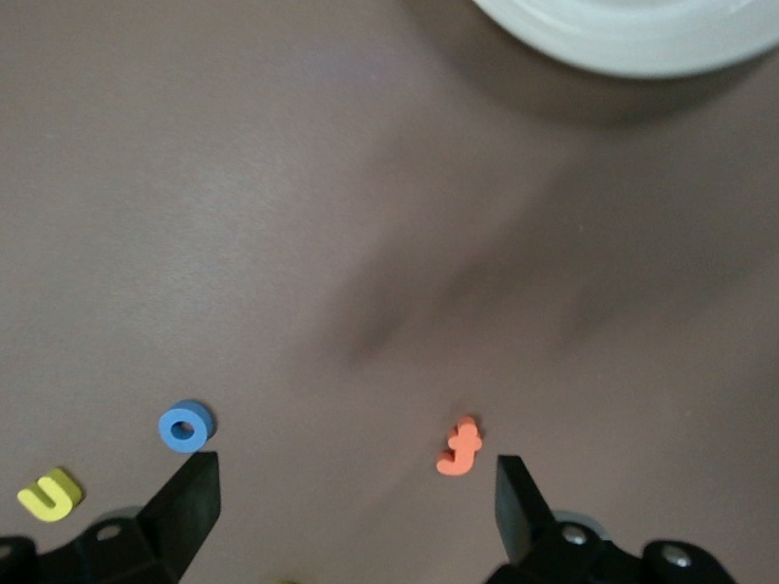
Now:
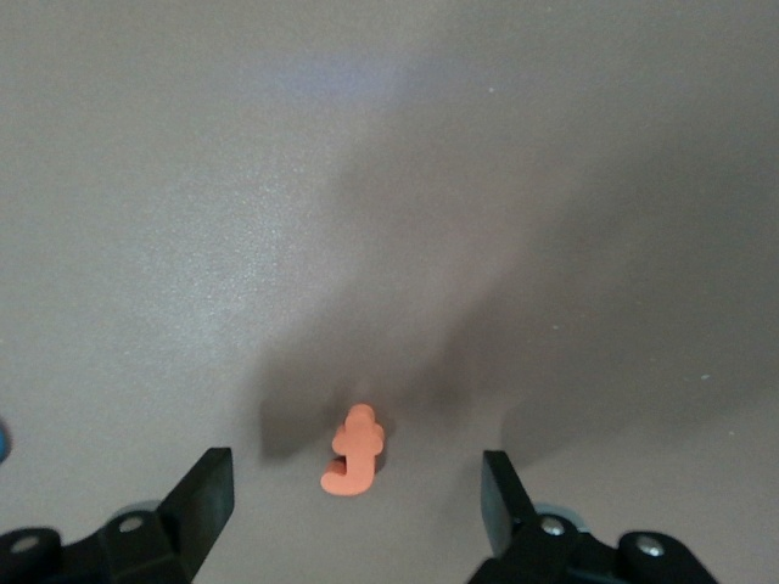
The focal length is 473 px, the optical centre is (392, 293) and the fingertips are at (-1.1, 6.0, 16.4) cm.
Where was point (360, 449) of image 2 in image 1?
[467, 446]
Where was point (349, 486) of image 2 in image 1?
[457, 469]
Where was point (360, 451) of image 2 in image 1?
[467, 447]
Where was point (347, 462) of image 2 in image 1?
[456, 454]
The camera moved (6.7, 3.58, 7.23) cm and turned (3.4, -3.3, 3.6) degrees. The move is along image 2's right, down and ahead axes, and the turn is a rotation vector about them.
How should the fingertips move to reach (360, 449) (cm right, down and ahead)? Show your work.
In image 1: (467, 446)
Lens distortion: small
Corrected for the turn = (467, 446) rotated by (-3.4, 3.3, -3.6) degrees = (508, 474)
Shift in x = 508 − 360 = 148 px
Pixels from centre = 508 − 392 = 116 px
Depth = (focal length × move right − pixels from centre × move ahead) ÷ shift = (473 × 6.7 − 116 × 7.23) ÷ 148 = (3169.1 − 838.68) ÷ 148 = 2330.42 ÷ 148 = 15.7 cm
Right of the camera = (x − centre x) × depth ÷ focal length = (360 − 392) × 15.7 ÷ 473 = -1.1 cm
Down from the camera = (y − centre y) × depth ÷ focal length = (449 − 293) × 15.7 ÷ 473 = 5.2 cm
Offset = (right, down, depth) − fingertips = (-1.1, 5.2, 15.7) − (-1.1, 6.0, 16.4) = (0.0, -0.8, -0.7) cm
Would the fingertips close on that exact spot? yes
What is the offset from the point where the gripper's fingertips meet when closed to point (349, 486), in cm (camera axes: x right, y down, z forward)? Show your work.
In image 1: (457, 469)
Lens distortion: small
Corrected for the turn = (457, 469) rotated by (-3.4, 3.3, -3.6) degrees = (499, 498)
Shift in x = 499 − 349 = 150 px
Pixels from centre = 499 − 392 = 107 px
Depth = (focal length × move right − pixels from centre × move ahead) ÷ shift = (473 × 6.7 − 107 × 7.23) ÷ 150 = (3169.1 − 773.61) ÷ 150 = 2395.49 ÷ 150 = 16.0 cm
Right of the camera = (x − centre x) × depth ÷ focal length = (349 − 392) × 16.0 ÷ 473 = -1.5 cm
Down from the camera = (y − centre y) × depth ÷ focal length = (486 − 293) × 16.0 ÷ 473 = 6.5 cm
Offset = (right, down, depth) − fingertips = (-1.5, 6.5, 16.0) − (-1.1, 6.0, 16.4) = (-0.4, 0.5, -0.4) cm
Would the fingertips close on that exact spot? yes
